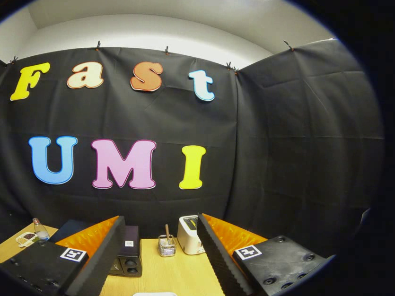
**Question:** Now determine: the white pop-up toaster seen at (189, 234) or the dark toaster oven seen at (129, 257), which is farther from the camera?
**Answer:** The white pop-up toaster

**Question:** Is distance camera to the point at (255, 75) smaller than 20 inches? (Y/N)
**Answer:** N

**Question:** Which of the two, the point at (227, 54) or the stick seen at (167, 230), is further from the camera?
**Answer:** The point at (227, 54)

**Question:** How distant is the stick seen at (167, 230) from the white pop-up toaster seen at (189, 234)? [inches]
**Answer:** 5.7 inches

**Question:** What depth does the camera see the point at (46, 174) at? [inches]
**Answer:** 20.8 inches

